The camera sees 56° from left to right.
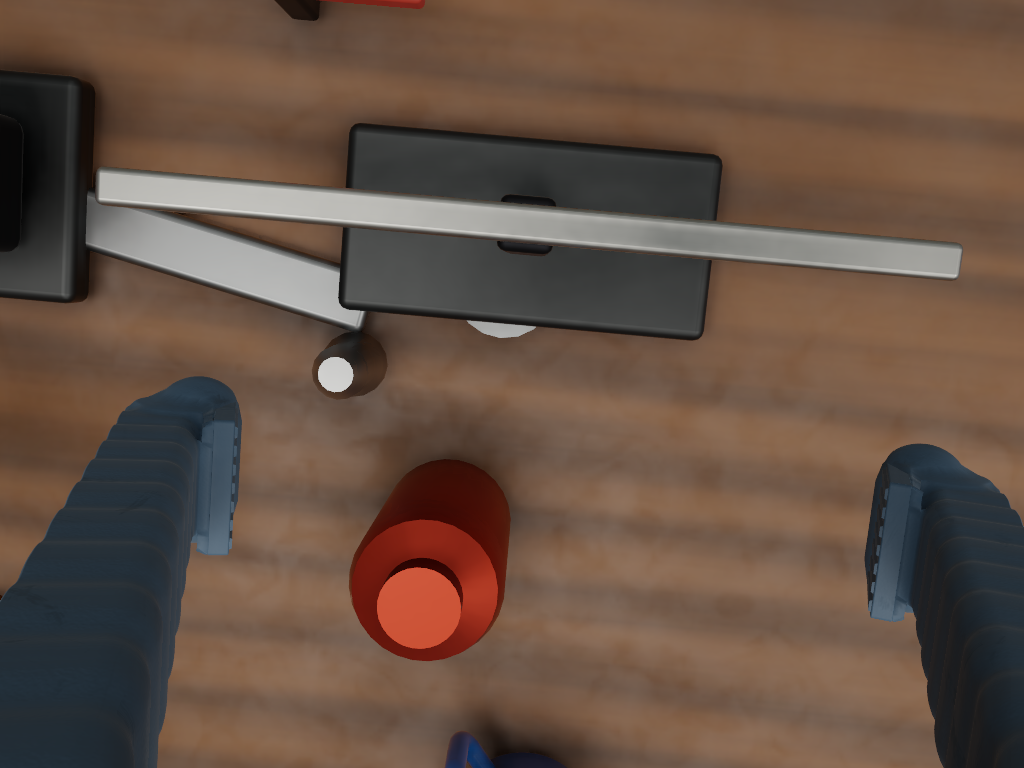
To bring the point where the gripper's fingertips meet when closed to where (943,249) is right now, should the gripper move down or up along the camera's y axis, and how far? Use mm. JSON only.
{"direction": "up", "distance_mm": 86}

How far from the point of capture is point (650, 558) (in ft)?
1.821

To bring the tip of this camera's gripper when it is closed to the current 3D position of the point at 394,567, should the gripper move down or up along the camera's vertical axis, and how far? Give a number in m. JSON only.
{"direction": "down", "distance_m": 0.050}

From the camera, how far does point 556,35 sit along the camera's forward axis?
52.0 centimetres

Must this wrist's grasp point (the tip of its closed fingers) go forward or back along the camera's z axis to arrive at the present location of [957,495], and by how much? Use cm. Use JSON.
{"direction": "back", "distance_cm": 4.1}

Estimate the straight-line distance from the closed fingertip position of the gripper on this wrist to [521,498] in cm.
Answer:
25.3

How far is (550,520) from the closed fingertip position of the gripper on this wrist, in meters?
0.257

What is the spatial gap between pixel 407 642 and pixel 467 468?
0.138m

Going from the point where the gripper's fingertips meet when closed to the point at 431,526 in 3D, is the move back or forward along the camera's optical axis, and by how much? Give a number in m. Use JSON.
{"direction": "forward", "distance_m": 0.129}

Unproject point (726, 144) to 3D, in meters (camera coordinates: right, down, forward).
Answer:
(0.116, -0.130, 0.525)

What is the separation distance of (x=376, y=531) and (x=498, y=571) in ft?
0.190

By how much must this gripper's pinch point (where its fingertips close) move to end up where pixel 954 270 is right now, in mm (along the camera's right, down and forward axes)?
(169, -78, 96)

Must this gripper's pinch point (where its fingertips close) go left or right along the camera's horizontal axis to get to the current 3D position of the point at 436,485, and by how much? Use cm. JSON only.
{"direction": "left", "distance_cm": 5.0}

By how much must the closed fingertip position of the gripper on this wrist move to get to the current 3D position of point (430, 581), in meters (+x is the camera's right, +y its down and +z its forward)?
(-0.047, 0.053, 0.111)

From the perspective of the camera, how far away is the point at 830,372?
0.540 metres

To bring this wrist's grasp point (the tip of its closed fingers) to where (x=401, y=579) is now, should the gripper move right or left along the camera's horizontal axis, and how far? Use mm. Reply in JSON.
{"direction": "left", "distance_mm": 60}

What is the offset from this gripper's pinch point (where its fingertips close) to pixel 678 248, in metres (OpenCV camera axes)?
(0.056, -0.087, 0.097)

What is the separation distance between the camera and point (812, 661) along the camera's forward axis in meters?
0.560

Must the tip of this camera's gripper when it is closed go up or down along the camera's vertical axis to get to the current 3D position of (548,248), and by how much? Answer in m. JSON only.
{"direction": "up", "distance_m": 0.088}

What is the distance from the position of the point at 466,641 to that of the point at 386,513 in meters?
0.070
